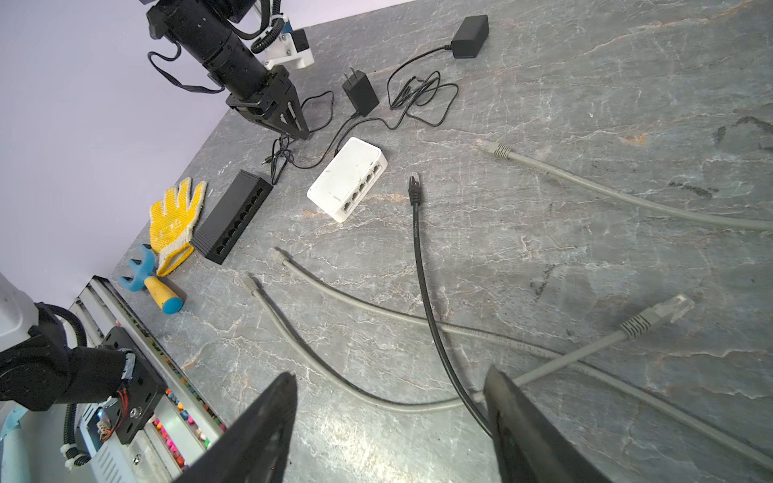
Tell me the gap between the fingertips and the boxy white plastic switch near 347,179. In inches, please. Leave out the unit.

11.3

